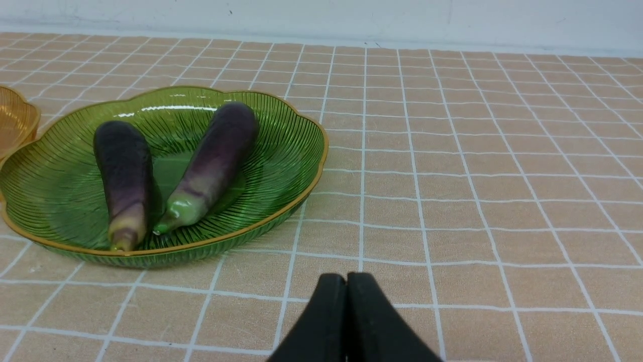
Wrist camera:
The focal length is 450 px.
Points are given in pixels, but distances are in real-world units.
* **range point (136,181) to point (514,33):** 61 cm
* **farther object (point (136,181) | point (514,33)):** point (514,33)
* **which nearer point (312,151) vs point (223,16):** point (312,151)
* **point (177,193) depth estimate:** 34 cm
